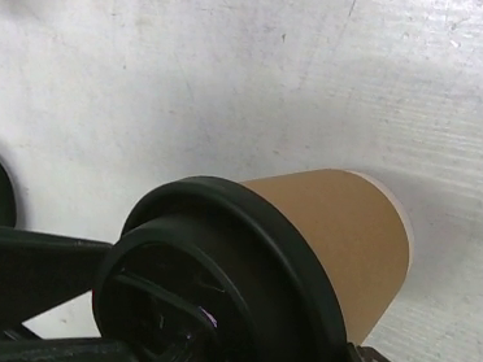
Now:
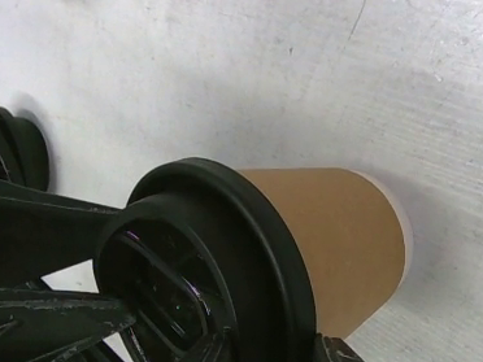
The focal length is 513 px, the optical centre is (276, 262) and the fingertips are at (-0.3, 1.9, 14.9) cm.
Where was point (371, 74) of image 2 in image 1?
[379, 50]
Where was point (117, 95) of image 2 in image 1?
[87, 112]
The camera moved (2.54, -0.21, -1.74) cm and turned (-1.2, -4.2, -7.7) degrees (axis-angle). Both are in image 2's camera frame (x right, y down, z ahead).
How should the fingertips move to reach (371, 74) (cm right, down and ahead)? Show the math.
Match in image 1: (379, 50)
Lens distortion: small
With the camera's turn undone = (379, 50) rotated by (1.2, 4.2, 7.7) degrees = (449, 52)
Parallax in x = 449 − 371 = 78 px
Pixels from centre = 449 − 276 = 173 px
Depth = (focal length × move right − pixels from centre × move ahead) / parallax = (513 × 2.54 − 173 × (-1.74)) / 78 = (1303.02 − (-301.02)) / 78 = 1604.04 / 78 = 20.6 cm
Right of the camera = (x − centre x) × depth / focal length = (371 − 276) × 20.6 / 513 = 3.8 cm
Down from the camera = (y − centre y) × depth / focal length = (74 − 262) × 20.6 / 513 = -7.5 cm
Offset = (right, down, depth) − fingertips = (3.8, -7.5, 20.6) − (-0.3, 1.9, 14.9) = (4.1, -9.4, 5.7) cm
Between the fingers? no
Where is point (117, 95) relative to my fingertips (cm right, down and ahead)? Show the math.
Match in image 1: (87, 112)
Lens distortion: small
With the camera's turn undone = (87, 112) rotated by (1.2, 4.2, 7.7) degrees = (149, 83)
Parallax in x = 149 − 117 = 32 px
Pixels from centre = 149 − 276 = -127 px
Depth = (focal length × move right − pixels from centre × move ahead) / parallax = (513 × 2.54 − (-127) × (-1.74)) / 32 = (1303.02 − 220.98) / 32 = 1082.04 / 32 = 33.8 cm
Right of the camera = (x − centre x) × depth / focal length = (117 − 276) × 33.8 / 513 = -10.5 cm
Down from the camera = (y − centre y) × depth / focal length = (95 − 262) × 33.8 / 513 = -11.0 cm
Offset = (right, down, depth) − fingertips = (-10.5, -11.0, 33.8) − (-0.3, 1.9, 14.9) = (-10.2, -12.9, 18.9) cm
Between the fingers? no
